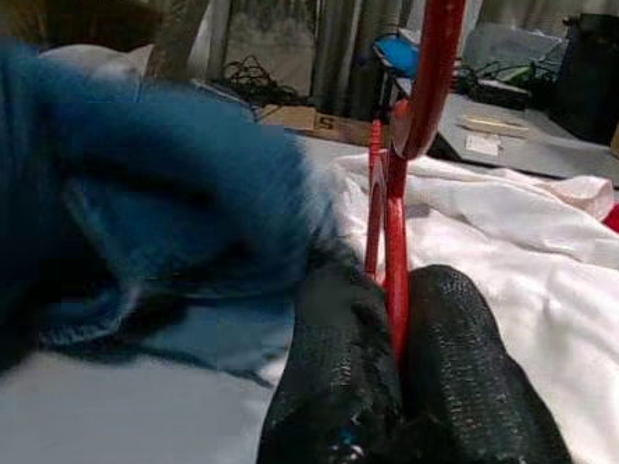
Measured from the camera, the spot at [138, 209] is 8 inches away.
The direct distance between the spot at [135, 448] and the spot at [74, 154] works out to 5 inches.
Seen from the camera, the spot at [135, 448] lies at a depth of 9 inches.
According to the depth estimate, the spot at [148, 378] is 10 inches from the camera.
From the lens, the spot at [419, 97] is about 3 inches away.
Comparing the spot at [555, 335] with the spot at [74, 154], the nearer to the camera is the spot at [74, 154].
